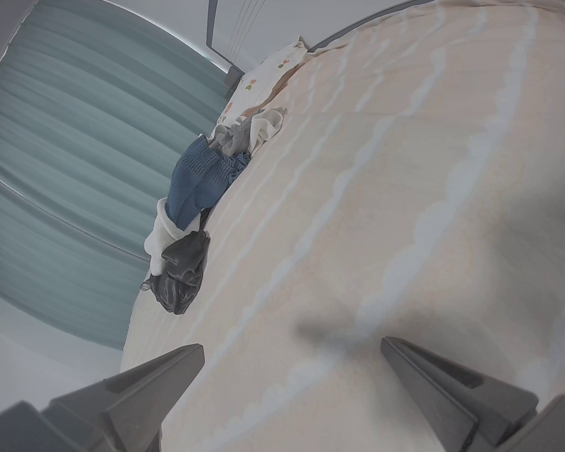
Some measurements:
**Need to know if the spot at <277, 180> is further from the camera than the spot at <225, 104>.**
No.

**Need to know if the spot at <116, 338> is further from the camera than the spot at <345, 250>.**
Yes.

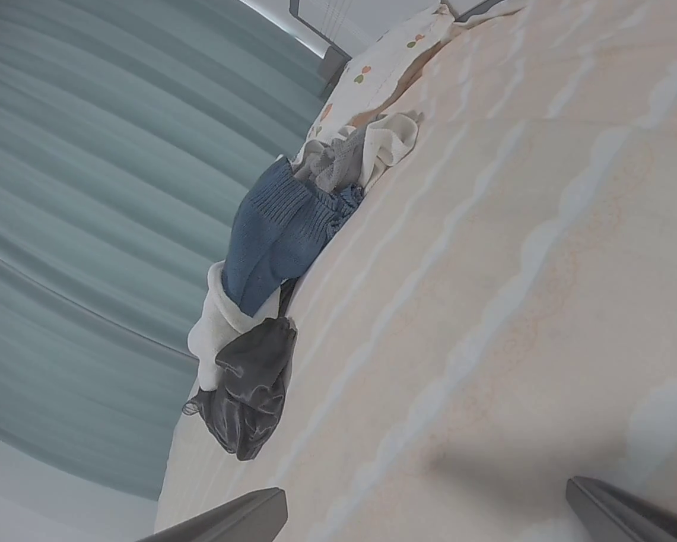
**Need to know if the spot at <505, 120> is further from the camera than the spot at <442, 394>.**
Yes.

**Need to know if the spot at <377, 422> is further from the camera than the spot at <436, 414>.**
Yes.

